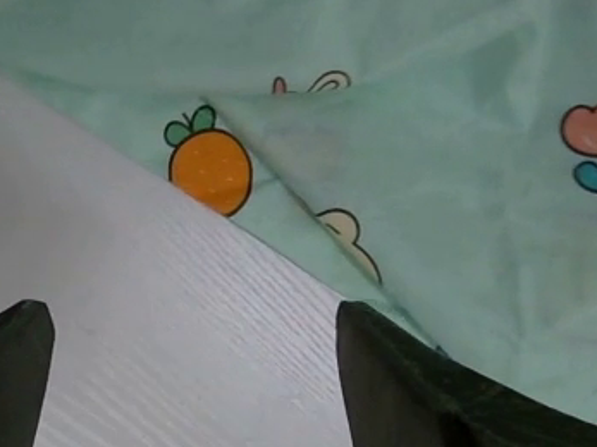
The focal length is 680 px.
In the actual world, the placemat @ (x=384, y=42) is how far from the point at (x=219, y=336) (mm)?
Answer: 125
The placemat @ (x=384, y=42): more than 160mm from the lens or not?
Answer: Yes
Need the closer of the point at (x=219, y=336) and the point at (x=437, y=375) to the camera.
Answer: point at (x=437, y=375)
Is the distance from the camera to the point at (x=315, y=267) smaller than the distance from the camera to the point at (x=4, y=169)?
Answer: No
